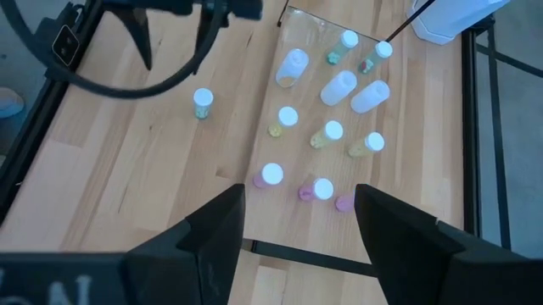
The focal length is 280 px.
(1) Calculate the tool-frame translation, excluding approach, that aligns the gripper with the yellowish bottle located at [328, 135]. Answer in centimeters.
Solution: right by 6.5 cm, down by 5.4 cm
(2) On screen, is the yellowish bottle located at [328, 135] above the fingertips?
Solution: yes
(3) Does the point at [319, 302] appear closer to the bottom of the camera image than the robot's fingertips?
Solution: yes
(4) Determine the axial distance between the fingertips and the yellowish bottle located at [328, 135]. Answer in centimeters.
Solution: 25.9 cm
